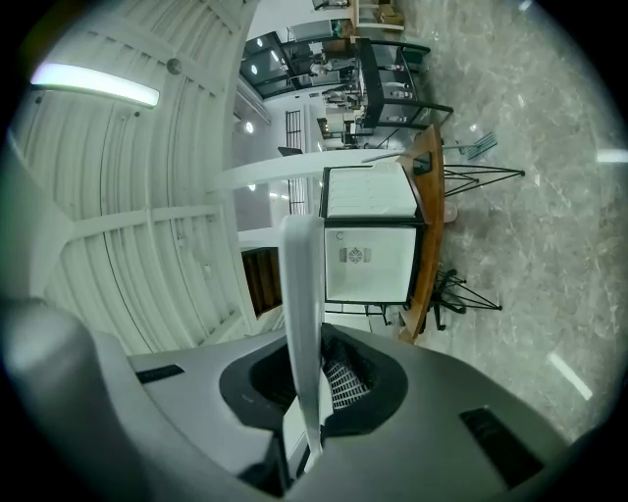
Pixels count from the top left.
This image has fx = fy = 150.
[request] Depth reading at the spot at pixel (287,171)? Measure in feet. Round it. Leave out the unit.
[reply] 5
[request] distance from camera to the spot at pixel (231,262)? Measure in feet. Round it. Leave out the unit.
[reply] 6
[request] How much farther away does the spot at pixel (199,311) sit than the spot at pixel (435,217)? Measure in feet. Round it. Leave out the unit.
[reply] 3
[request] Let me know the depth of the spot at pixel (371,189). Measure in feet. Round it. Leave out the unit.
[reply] 2
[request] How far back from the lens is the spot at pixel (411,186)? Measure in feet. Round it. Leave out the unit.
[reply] 2
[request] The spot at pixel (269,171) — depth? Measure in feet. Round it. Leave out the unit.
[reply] 5
